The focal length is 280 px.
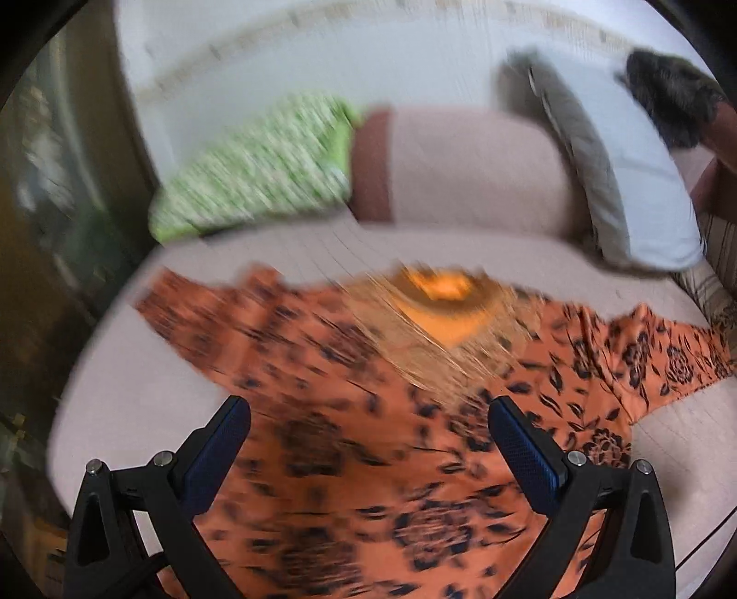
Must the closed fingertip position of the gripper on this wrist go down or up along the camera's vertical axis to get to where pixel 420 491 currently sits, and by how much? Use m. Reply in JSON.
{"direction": "down", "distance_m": 0.117}

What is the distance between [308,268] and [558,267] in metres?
0.430

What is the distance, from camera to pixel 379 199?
530 millimetres

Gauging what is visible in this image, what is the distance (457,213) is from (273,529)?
56.9cm

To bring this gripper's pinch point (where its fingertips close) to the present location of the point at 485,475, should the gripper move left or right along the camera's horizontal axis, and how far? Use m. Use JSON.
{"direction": "right", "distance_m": 0.107}

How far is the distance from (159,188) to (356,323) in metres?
1.083

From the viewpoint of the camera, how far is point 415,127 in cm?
47.7

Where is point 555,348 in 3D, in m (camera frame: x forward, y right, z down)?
(0.292, 0.231, 0.039)

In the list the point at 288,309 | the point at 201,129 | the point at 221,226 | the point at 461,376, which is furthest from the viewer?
the point at 201,129

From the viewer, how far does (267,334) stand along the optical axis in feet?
1.118

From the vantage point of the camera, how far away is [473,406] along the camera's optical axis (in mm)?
263

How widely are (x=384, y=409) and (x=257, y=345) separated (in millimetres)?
171

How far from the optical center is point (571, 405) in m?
0.241

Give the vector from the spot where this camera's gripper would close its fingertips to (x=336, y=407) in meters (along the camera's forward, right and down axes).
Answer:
(0.142, -0.031, 0.056)

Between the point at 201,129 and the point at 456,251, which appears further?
the point at 201,129

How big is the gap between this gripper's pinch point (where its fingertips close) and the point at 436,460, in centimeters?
15.1

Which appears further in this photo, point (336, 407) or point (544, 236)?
point (544, 236)

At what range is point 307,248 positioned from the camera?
0.490 meters

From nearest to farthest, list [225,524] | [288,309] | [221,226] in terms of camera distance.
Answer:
1. [225,524]
2. [288,309]
3. [221,226]

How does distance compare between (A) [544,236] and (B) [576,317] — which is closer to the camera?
(B) [576,317]

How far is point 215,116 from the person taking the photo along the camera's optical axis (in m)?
0.688

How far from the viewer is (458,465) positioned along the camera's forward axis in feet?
0.729

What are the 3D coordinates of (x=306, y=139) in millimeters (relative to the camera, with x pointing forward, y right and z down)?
(471, -122, -350)

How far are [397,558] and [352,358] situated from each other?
21.5cm

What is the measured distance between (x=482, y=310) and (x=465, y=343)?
5.7 centimetres

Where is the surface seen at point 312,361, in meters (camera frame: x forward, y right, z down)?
(0.316, -0.063, 0.052)

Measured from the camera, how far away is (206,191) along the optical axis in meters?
0.494
